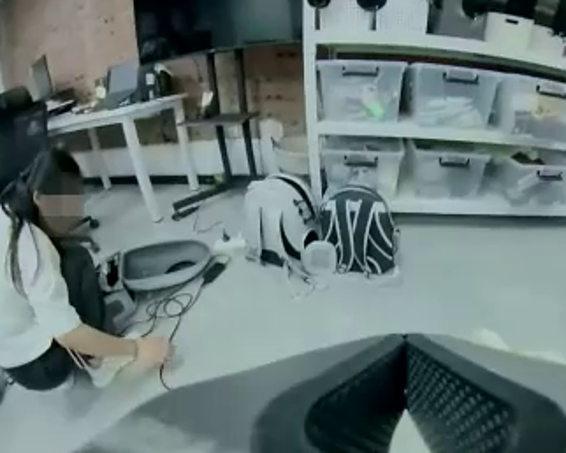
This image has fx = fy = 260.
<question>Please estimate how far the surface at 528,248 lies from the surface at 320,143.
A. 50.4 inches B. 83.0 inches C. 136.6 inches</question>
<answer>A</answer>
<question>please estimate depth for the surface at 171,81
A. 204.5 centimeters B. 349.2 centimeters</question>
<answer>A</answer>
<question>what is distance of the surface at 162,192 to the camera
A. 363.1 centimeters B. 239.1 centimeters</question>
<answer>B</answer>
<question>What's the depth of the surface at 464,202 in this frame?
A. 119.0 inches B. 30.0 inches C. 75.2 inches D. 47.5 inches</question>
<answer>D</answer>
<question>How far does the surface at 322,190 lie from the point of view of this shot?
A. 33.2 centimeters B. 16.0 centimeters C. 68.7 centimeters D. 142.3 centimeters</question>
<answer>D</answer>
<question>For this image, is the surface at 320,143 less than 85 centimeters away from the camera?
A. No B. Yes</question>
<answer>A</answer>
